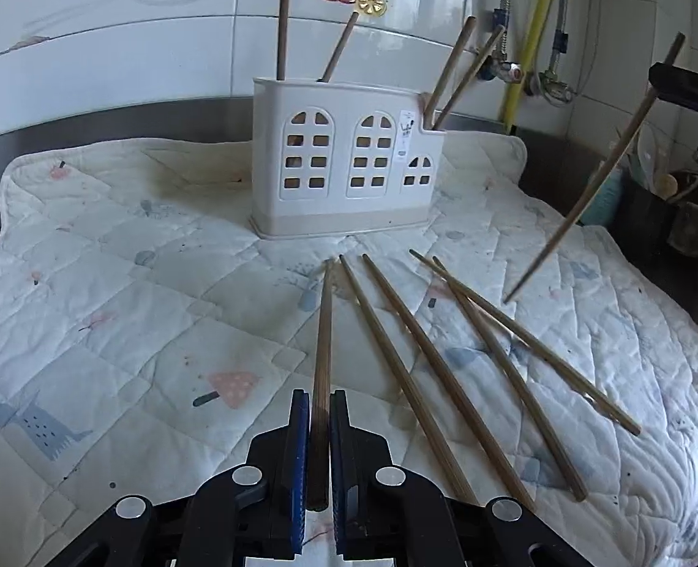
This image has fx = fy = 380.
[request] If I'm looking through this camera, how far away is the spot at pixel <531, 506>? Give it in inches. Reply in plain English.
[reply] It's about 5.6in away.
[request] Camera distance of the spot at pixel <476, 329>? Give it in inches. Reply in plain English.
[reply] It's roughly 10.4in from the lens.
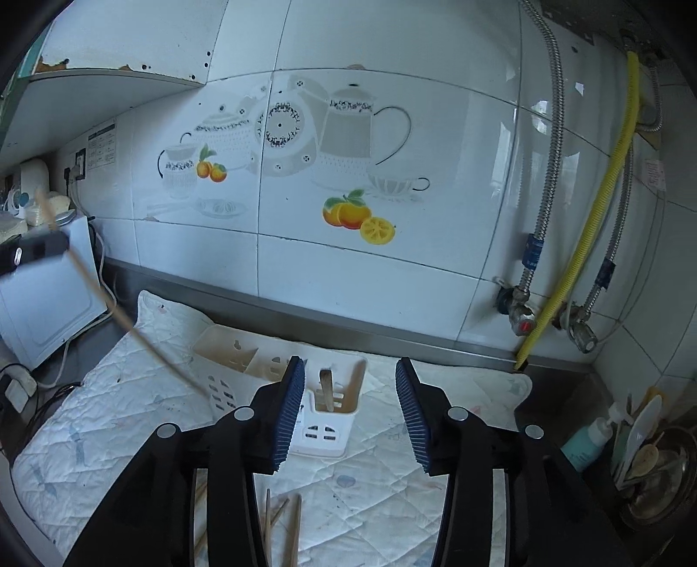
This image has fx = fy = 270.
[request] If I'm looking through this camera, how far away is the spot at pixel <451, 126>? Give it in inches. Reply in plain English.
[reply] It's about 10.4in away.
[request] Camera distance of the spot at pixel <211, 359>? Give it in inches. Reply in plain English.
[reply] It's roughly 11.0in from the lens.
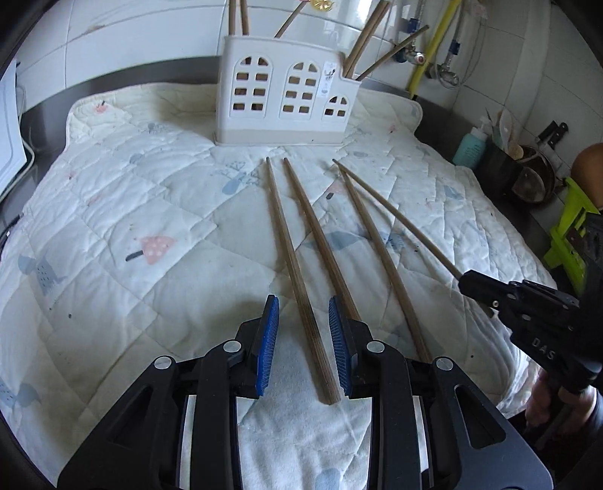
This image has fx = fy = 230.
[request] If I'm looking through this camera, how far away is the spot at pixel <335, 328>? Give it in inches. Reply in plain English.
[reply] It's about 3.9in away.
[request] Camera distance of the holder near <286, 91>? Give it in inches. Reply in plain English.
[reply] It's roughly 9.3in from the lens.
